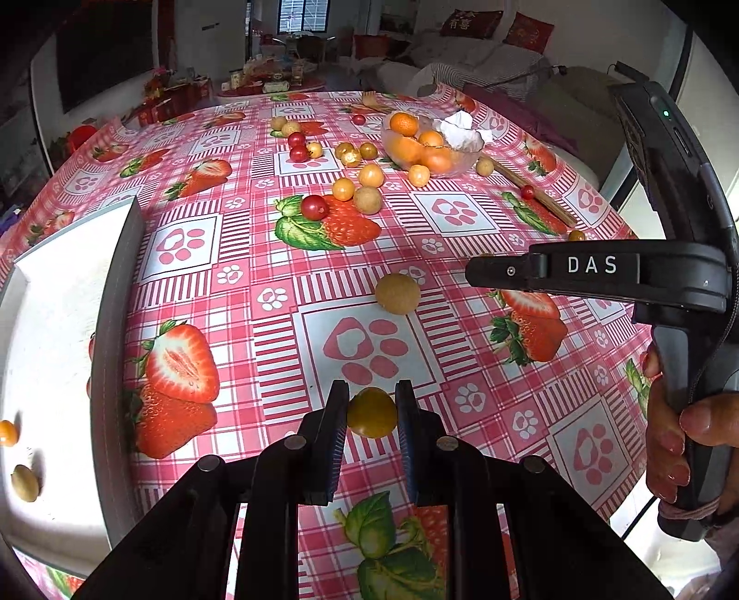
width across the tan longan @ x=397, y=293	28 mm
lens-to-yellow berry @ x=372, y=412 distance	110 mm
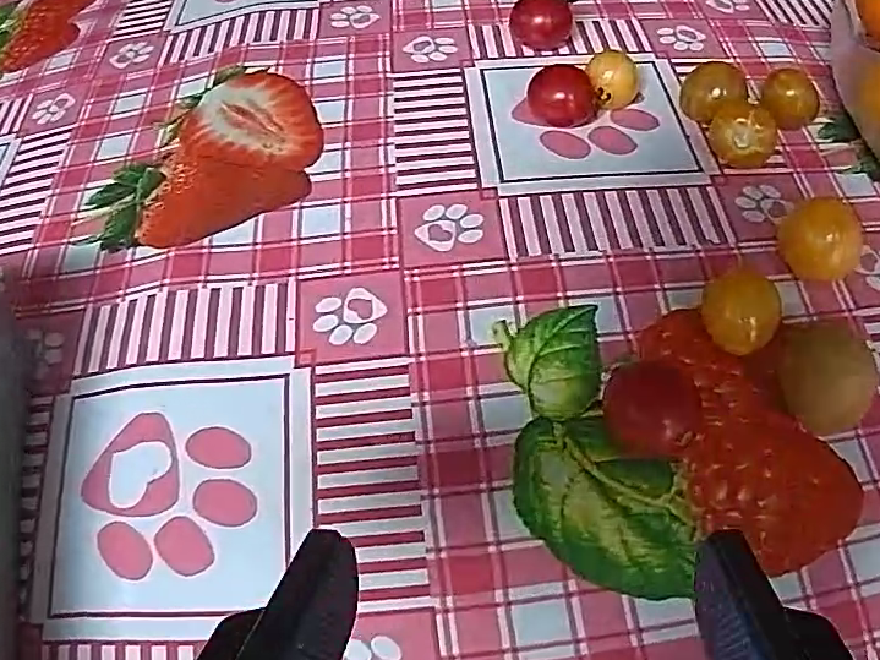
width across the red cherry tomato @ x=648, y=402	22 mm
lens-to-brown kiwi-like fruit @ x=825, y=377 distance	168 mm
